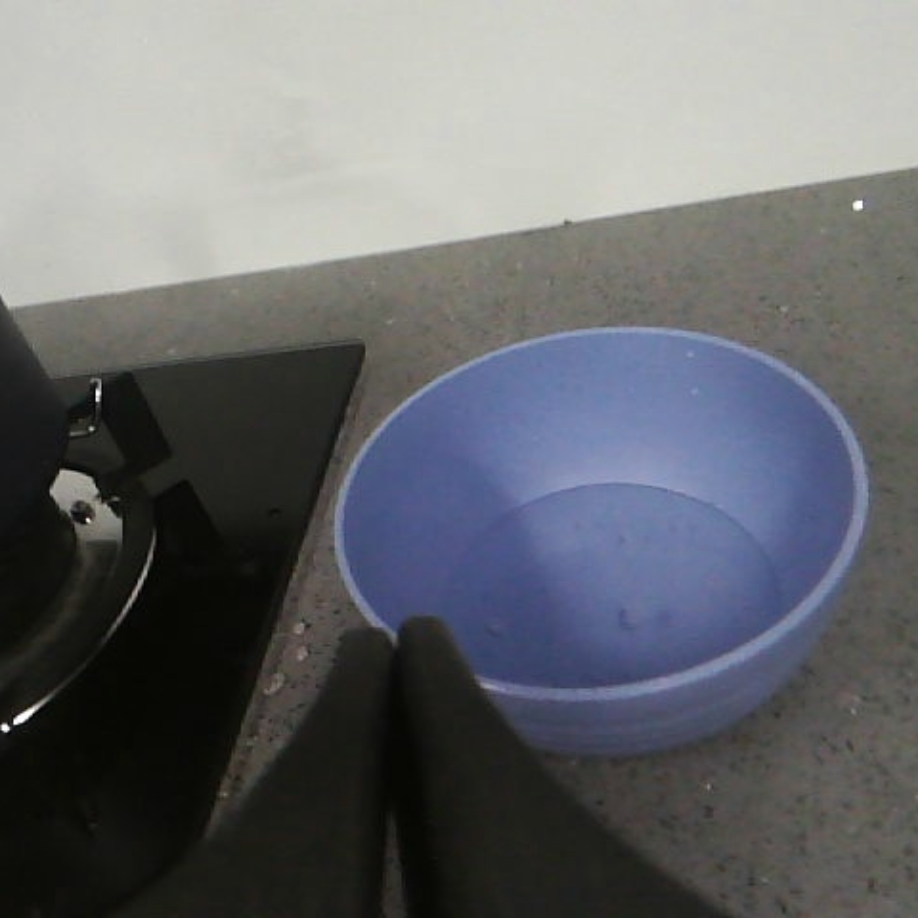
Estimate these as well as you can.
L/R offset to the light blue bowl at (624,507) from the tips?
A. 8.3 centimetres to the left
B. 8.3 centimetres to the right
B
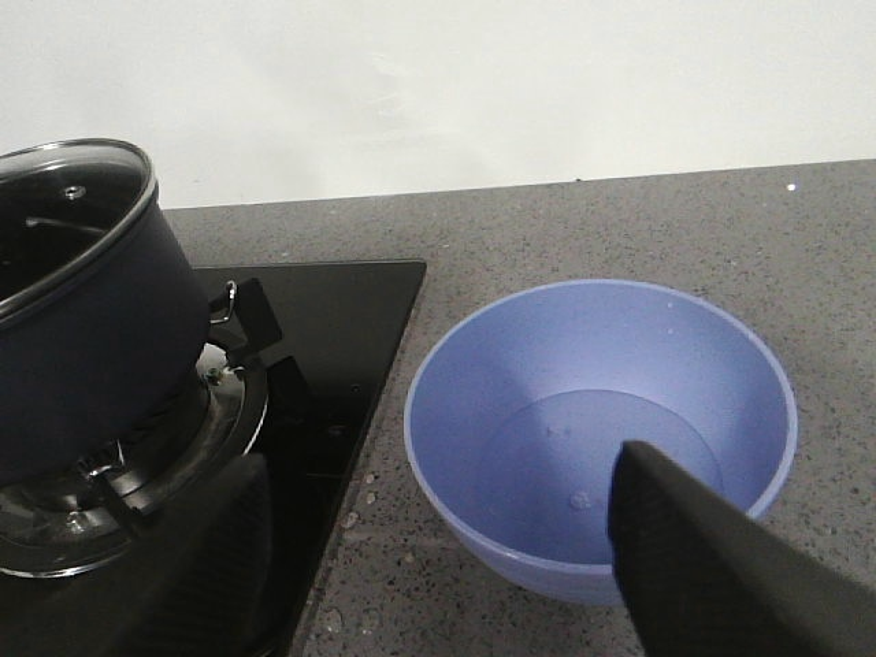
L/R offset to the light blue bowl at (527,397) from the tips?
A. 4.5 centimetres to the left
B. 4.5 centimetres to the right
B
